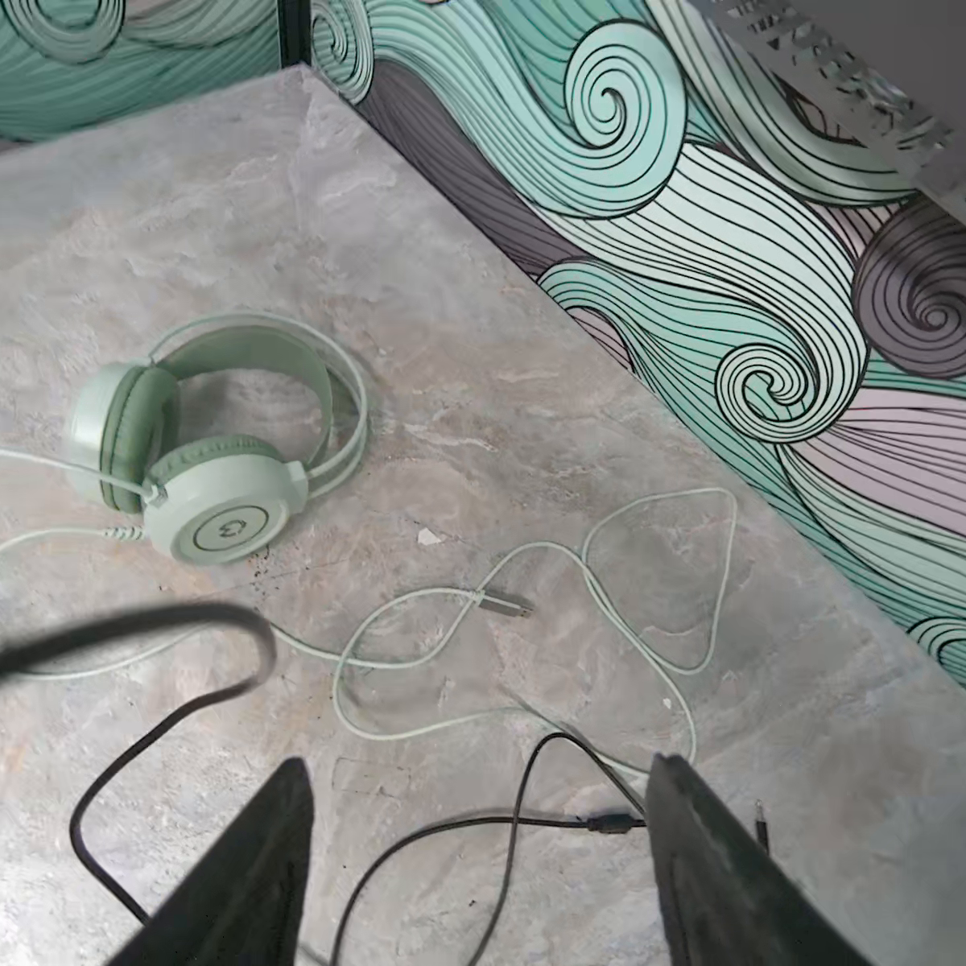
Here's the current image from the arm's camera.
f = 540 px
What advance is still needed to bring the fingertips level with the mint-green headphones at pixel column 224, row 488 (centimeters)? Number only. 25.9
